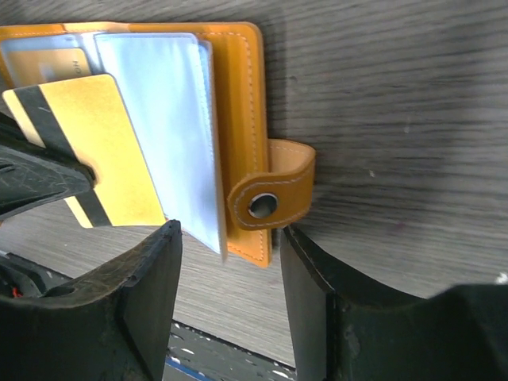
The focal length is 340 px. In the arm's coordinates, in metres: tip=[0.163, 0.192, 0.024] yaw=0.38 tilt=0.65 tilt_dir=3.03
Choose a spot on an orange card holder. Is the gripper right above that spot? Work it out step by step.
Orange card holder: pixel (267, 164)
Going straight down, the gripper lands at: (230, 230)
Offset right in the picture ≈ 0.012 m
Offset up in the picture ≈ 0.033 m
Picture right, in the arm's axes = (cos(yaw), sin(yaw)) = (cos(0.38), sin(0.38)) = (0.929, 0.371)
Picture up, in the arm's axes = (-sin(yaw), cos(yaw)) = (-0.371, 0.929)
Move = offset right × picture right + offset up × picture up = 0.012 × (0.929, 0.371) + 0.033 × (-0.371, 0.929) = (-0.001, 0.035) m
New position = tip + move = (0.163, 0.192) + (-0.001, 0.035) = (0.162, 0.227) m
Distance to move = √((-0.001)² + 0.035²) = 0.035 m
Lined up (within 0.02 m)? 0.035 ≥ 0.02, so no
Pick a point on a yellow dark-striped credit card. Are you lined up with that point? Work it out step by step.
Yellow dark-striped credit card: pixel (66, 111)
Going straight down, the gripper lands at: (230, 230)
Offset right in the picture ≈ -0.082 m
Offset up in the picture ≈ 0.040 m
Picture right, in the arm's axes = (cos(yaw), sin(yaw)) = (cos(0.38), sin(0.38)) = (0.929, 0.371)
Picture up, in the arm's axes = (-sin(yaw), cos(yaw)) = (-0.371, 0.929)
Move = offset right × picture right + offset up × picture up = -0.082 × (0.929, 0.371) + 0.040 × (-0.371, 0.929) = (-0.091, 0.007) m
New position = tip + move = (0.163, 0.192) + (-0.091, 0.007) = (0.072, 0.199) m
Distance to move = √((-0.091)² + 0.007²) = 0.091 m
Lined up (within 0.02 m)? 0.091 ≥ 0.02, so no
